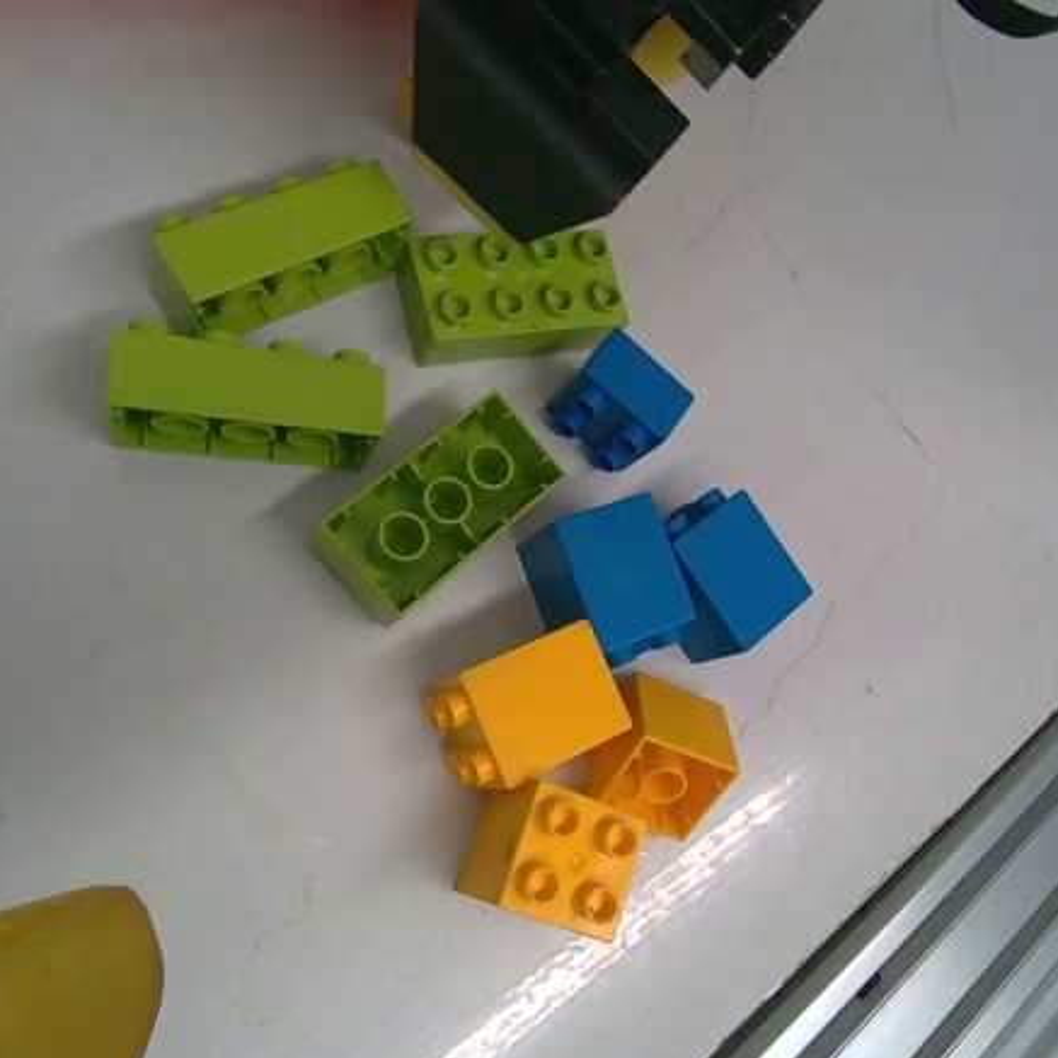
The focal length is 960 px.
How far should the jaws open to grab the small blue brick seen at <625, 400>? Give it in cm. 3.0
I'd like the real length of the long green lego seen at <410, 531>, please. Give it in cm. 6.7
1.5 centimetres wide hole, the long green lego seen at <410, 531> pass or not No.
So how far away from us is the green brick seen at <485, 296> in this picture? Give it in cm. 27.2
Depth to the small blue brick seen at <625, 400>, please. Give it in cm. 27.1
